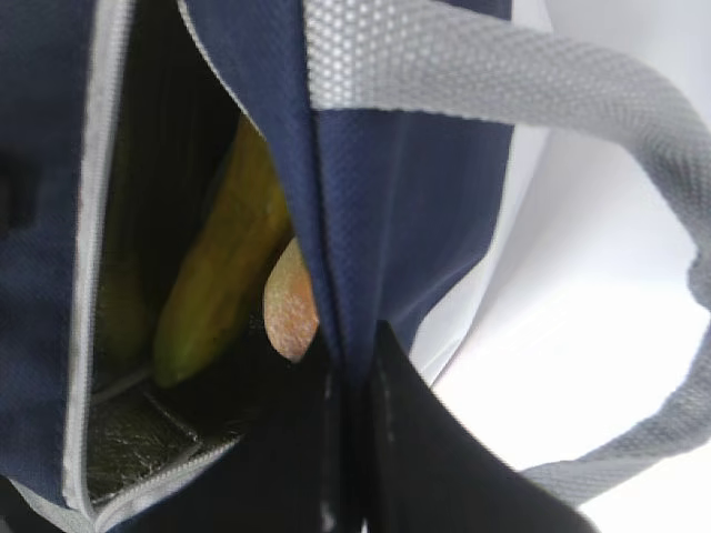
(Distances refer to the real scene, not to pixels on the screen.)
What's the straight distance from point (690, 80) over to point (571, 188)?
about 7 centimeters
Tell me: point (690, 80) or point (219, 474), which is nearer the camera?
point (219, 474)
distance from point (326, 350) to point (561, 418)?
about 21 centimeters
